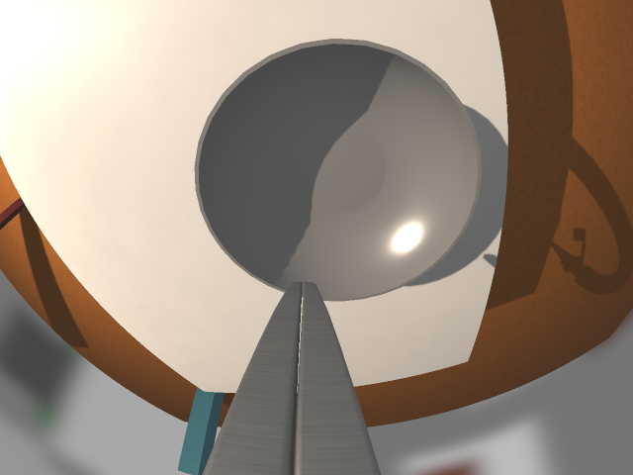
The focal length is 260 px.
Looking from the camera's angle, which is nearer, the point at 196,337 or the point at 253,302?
the point at 253,302

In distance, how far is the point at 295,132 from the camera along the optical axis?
0.188 m

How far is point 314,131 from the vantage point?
0.616 feet

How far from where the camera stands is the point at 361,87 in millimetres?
157

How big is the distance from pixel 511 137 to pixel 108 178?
1.301 m

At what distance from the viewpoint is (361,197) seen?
22.1cm

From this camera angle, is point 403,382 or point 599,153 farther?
point 403,382

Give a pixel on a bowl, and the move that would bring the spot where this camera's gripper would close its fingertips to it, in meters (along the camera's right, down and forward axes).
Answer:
(338, 169), offset (0.024, -0.075, 0.093)

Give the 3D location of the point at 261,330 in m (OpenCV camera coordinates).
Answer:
(-0.078, 0.131, 0.350)

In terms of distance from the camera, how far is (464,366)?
210.7 cm

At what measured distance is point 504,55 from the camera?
0.661 m

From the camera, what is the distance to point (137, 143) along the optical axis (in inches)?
7.59

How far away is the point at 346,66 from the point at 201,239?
0.697ft

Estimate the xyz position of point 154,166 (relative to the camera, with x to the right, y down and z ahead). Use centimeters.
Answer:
(-15.1, -6.6, 20.7)

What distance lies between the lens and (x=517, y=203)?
1.047 metres

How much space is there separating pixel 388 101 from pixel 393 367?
0.429 m

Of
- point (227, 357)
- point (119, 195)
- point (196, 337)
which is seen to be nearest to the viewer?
point (119, 195)

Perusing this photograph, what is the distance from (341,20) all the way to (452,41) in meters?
0.085
